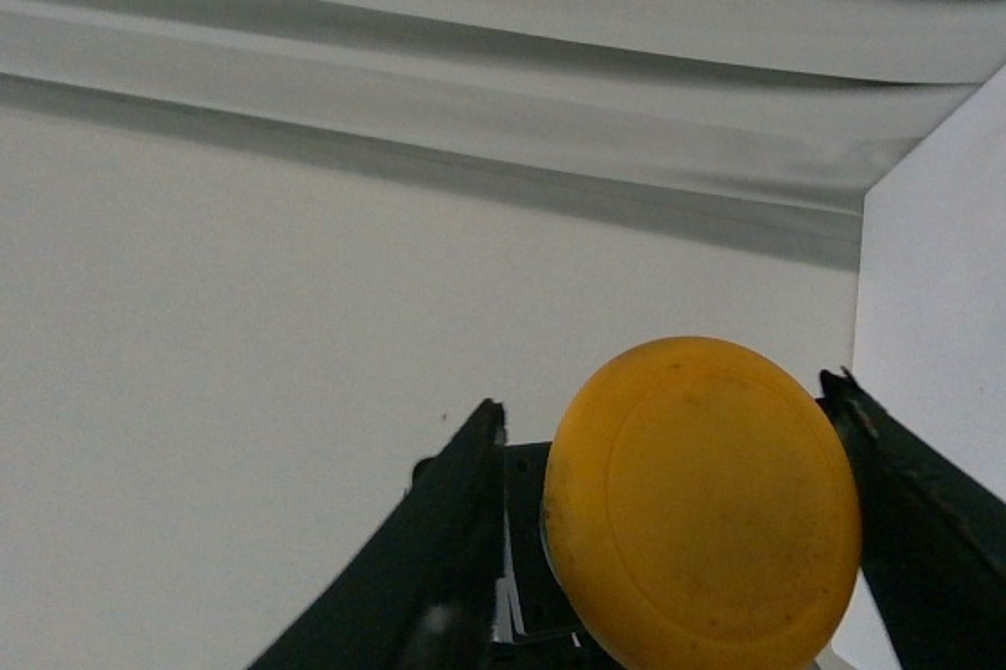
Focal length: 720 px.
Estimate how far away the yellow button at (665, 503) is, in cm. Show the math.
Physical size ~ 3.6 cm
Edges: (544, 503), (857, 503)
Size in pixels = 857 - 544 = 313 px
Distance from the camera = focal length * physical size / size in pixels = 720 * 3.6 / 313 = 8.3 cm
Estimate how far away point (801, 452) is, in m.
0.083
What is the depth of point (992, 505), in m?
0.073
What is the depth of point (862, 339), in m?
0.745
